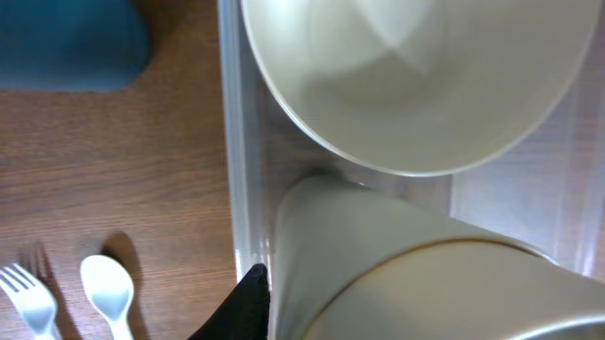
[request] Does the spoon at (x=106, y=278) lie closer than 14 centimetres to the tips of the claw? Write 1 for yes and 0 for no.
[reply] 0
